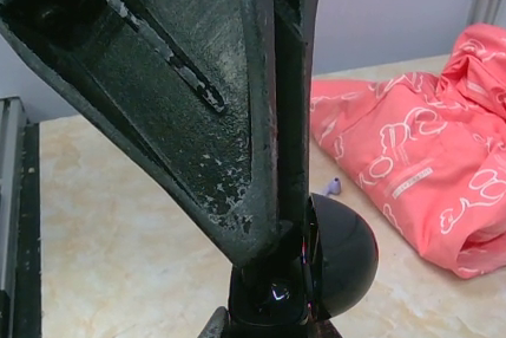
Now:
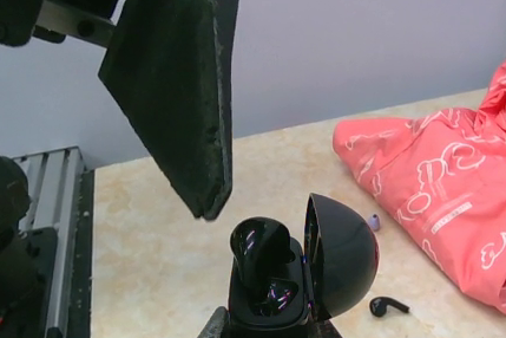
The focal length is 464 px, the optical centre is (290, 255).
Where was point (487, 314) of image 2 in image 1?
[444, 278]
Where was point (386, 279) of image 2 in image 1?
hidden
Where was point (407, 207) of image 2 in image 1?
[369, 171]
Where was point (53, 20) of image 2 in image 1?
moved
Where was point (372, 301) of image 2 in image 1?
hidden
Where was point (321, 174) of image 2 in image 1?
hidden
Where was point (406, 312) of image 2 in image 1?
hidden
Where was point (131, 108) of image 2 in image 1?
moved
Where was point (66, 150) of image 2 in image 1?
[6, 100]
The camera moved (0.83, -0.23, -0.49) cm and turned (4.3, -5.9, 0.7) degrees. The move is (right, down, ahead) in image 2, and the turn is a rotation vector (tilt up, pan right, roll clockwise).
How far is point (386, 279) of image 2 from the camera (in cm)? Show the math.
In image 1: hidden, so can't triangulate
Estimated depth ≈ 41.8 cm
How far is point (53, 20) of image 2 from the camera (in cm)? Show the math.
In image 1: it moved, so can't triangulate
Estimated depth ≈ 14.9 cm
